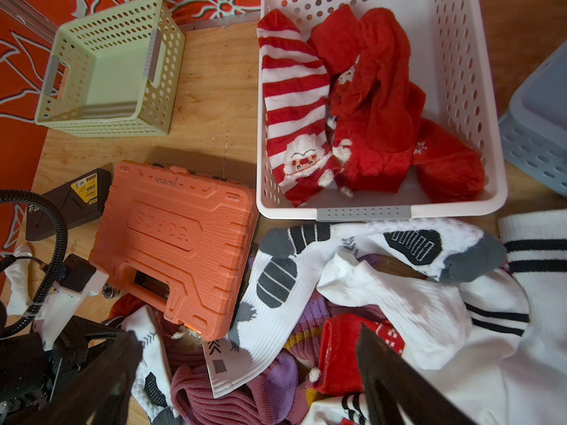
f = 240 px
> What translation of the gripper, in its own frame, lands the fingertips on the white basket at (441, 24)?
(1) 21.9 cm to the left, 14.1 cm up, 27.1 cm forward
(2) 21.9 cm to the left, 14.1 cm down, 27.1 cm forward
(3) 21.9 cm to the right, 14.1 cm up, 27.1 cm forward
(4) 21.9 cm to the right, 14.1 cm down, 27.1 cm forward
(3) 21.9 cm to the right, 14.1 cm up, 27.1 cm forward
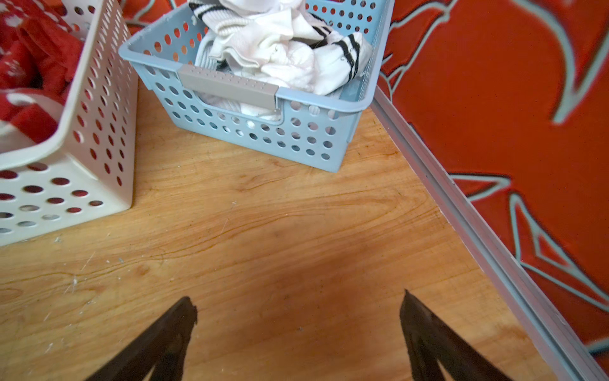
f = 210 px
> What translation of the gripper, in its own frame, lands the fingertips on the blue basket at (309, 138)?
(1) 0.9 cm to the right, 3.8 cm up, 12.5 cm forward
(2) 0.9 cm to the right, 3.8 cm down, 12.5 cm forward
(1) 0.9 cm to the right, 3.8 cm up, 12.5 cm forward
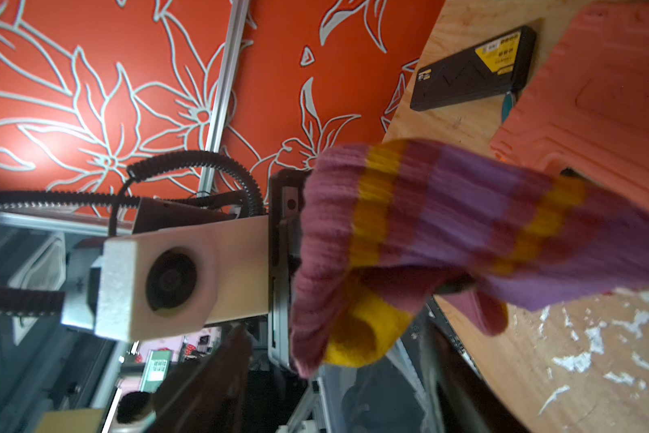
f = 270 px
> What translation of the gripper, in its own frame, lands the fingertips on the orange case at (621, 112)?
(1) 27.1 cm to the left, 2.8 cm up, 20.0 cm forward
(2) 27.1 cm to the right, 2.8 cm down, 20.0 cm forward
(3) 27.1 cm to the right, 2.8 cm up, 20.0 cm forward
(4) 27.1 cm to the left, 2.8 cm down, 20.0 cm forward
(3) 27.1 cm to the right, 2.8 cm up, 20.0 cm forward
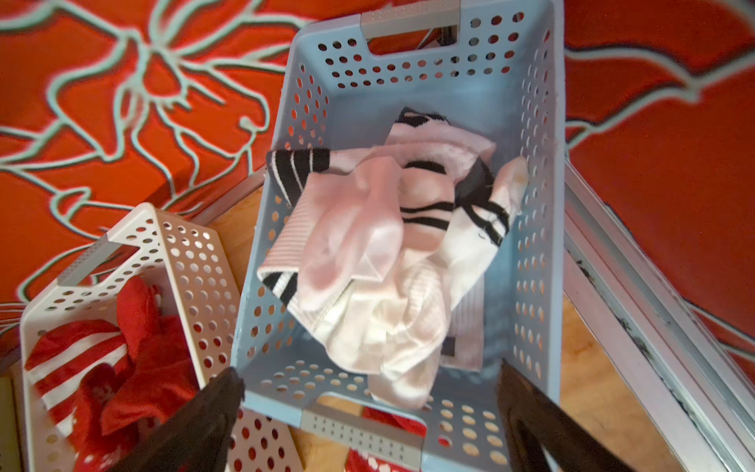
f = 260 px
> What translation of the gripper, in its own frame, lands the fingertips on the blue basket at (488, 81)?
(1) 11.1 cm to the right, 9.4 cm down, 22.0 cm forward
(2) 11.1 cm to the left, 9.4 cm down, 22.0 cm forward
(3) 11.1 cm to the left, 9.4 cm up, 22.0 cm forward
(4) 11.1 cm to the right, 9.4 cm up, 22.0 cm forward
(4) 11.1 cm to the right, 9.4 cm up, 22.0 cm forward
